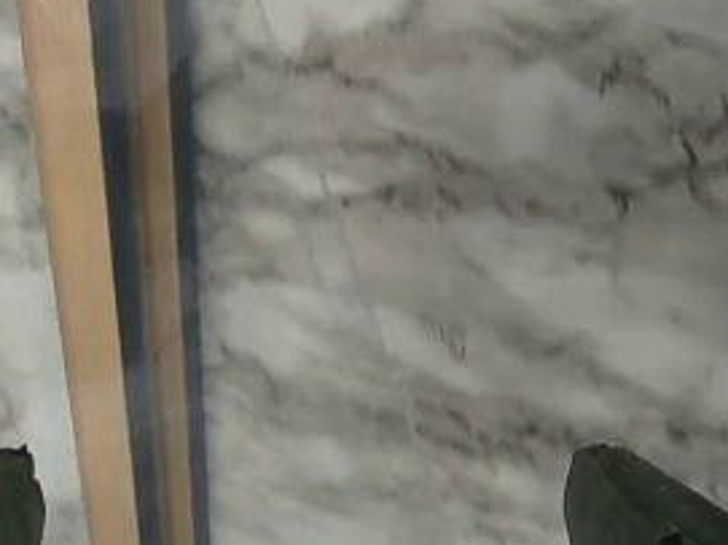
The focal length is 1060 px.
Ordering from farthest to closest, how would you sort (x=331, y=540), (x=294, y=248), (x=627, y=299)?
(x=331, y=540)
(x=294, y=248)
(x=627, y=299)

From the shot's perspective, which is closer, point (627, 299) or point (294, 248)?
point (627, 299)

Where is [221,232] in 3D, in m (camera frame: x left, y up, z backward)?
(0.027, 0.008, -0.203)

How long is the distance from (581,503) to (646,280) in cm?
4.1

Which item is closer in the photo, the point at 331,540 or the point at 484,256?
the point at 484,256

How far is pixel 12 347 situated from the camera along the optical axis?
0.824 feet

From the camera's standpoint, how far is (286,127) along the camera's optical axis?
0.605ft

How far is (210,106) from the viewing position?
0.190 meters

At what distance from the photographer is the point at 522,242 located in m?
0.173

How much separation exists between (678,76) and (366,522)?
117mm

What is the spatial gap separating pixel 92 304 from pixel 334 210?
0.052m

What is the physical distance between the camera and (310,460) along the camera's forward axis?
222mm

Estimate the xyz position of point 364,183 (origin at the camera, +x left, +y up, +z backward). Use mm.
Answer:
(0, 15, -182)

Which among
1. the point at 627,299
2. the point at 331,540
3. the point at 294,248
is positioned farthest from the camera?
the point at 331,540

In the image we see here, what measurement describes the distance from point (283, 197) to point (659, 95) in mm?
70

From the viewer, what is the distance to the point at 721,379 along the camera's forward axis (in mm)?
168

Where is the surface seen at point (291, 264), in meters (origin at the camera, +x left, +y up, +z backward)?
(0.014, 0.001, -0.198)

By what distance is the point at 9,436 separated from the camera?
27.0cm

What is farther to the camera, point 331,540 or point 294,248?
point 331,540

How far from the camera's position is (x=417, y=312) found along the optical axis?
0.190 metres

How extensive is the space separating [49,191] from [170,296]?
3.4 cm

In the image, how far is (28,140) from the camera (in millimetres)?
215

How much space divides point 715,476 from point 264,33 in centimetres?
10.6
